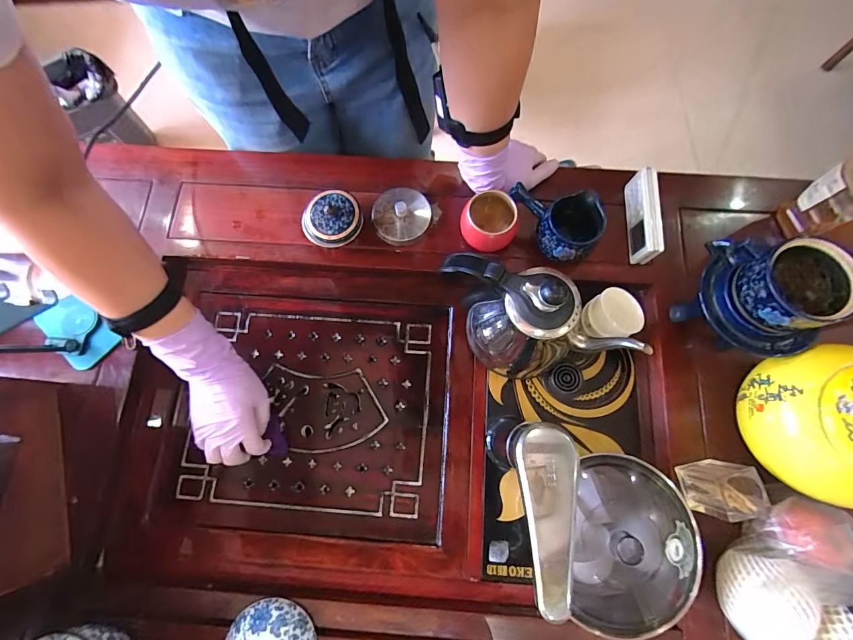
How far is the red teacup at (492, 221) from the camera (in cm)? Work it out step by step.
Opposite edges: (488, 190), (488, 252)
Actual span ≈ 8.4 cm
Apparent span = 252 - 190 = 62 px
Focal length ≈ 380 px
Depth = focal length × actual span / apparent span = 380 × 8.4 / 62 = 51.5 cm
